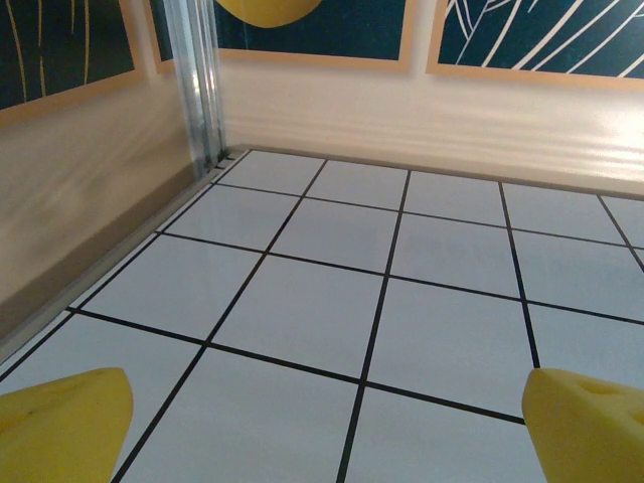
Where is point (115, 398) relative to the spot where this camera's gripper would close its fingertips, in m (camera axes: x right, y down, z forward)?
(-0.047, 0.000, -0.006)

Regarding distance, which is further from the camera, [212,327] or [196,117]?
[196,117]

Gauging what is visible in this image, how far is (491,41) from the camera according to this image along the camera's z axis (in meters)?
0.399

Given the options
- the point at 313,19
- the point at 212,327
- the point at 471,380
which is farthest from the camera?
the point at 313,19

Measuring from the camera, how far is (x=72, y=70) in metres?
0.334

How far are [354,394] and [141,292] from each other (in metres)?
0.171

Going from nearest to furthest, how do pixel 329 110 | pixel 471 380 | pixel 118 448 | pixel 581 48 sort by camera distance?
pixel 118 448
pixel 471 380
pixel 581 48
pixel 329 110

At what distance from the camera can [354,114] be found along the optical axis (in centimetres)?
47.2

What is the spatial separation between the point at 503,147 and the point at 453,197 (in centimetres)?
9.6

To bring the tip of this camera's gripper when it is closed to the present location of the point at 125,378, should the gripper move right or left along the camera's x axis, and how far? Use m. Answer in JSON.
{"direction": "left", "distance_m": 0.047}

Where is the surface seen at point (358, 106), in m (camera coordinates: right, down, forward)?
(0.045, -0.161, 0.465)

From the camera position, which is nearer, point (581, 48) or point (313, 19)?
point (581, 48)

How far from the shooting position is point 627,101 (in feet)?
1.289

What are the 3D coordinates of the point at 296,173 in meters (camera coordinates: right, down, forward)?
(-0.027, -0.080, 0.456)

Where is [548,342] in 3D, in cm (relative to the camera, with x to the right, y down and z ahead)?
(14.7, 6.4, 25.4)

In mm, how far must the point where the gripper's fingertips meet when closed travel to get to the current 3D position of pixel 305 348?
158

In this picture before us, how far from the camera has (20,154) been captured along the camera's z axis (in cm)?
30.2

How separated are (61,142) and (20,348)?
179 mm

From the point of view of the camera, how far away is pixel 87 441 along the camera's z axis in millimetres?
78

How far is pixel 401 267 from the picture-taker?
31.7 cm

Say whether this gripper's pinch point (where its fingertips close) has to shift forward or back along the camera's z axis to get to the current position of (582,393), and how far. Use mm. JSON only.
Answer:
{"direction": "back", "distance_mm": 17}

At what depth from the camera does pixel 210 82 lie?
486mm

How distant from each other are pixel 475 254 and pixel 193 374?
238 millimetres

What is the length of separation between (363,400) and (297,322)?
0.071 metres

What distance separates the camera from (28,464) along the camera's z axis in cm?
6.3

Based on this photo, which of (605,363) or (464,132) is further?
(464,132)

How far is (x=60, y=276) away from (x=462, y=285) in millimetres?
344
